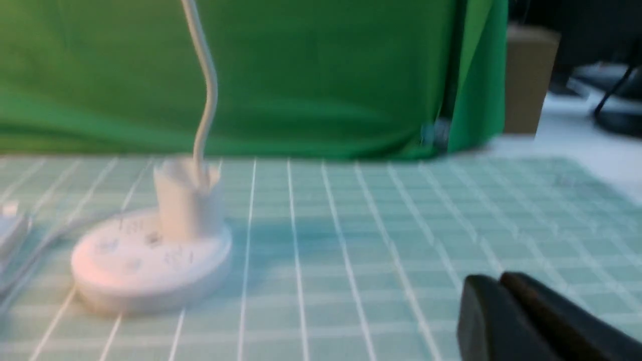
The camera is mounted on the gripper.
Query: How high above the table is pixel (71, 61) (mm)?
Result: 125 mm.
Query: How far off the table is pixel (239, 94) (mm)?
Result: 88 mm.
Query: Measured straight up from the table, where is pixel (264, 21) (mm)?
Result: 183 mm.
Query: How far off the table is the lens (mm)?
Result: 260 mm.
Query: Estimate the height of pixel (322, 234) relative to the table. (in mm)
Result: 0 mm.
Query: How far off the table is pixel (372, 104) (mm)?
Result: 78 mm.
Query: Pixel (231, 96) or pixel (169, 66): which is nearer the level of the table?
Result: Pixel (231, 96).
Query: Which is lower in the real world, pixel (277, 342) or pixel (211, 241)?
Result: Pixel (277, 342).
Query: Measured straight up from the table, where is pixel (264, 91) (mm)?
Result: 92 mm.
